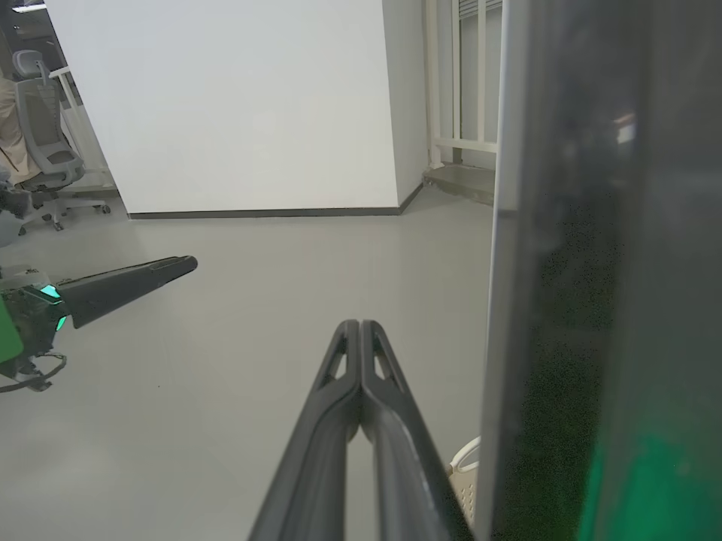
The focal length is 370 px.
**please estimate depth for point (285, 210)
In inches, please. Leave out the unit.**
66.7

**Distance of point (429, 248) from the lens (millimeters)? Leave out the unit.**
1239

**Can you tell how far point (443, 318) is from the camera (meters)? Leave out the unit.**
0.879

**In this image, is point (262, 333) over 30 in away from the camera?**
yes

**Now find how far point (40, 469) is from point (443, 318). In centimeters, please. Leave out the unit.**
85.4

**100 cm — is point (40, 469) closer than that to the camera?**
yes

